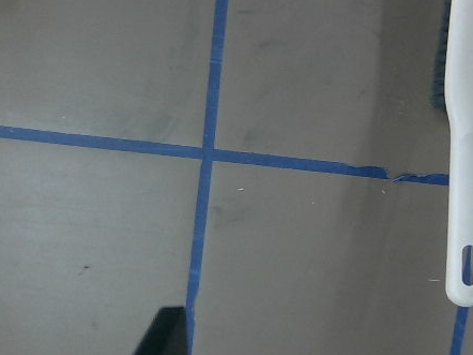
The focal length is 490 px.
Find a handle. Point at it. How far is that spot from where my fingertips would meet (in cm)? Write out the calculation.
Where the fingertips would meet: at (336, 318), depth ≈ 16.0 cm
Handle: at (466, 167), depth ≈ 35.8 cm
Ahead = object depth - fingertip depth = 35.8 - 16.0 = 19.8 cm
Right of the fingertips ≈ 10.7 cm
Down from the fingertips ≈ -3.4 cm
Straight-line distance = √(ahead² + right² + down²) = √(19.8² + 10.7² + (-3.4)²) = 22.8 cm
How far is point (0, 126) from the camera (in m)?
0.41
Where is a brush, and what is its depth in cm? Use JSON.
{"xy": [471, 46], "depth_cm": 35.9}
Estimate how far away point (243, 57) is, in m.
0.41
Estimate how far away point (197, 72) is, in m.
0.41
